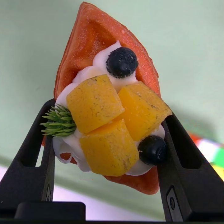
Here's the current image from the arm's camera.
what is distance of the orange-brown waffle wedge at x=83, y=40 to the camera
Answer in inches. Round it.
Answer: 4 inches
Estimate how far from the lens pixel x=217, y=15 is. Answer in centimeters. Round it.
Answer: 23 centimeters
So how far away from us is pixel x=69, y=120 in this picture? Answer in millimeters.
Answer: 95 millimeters
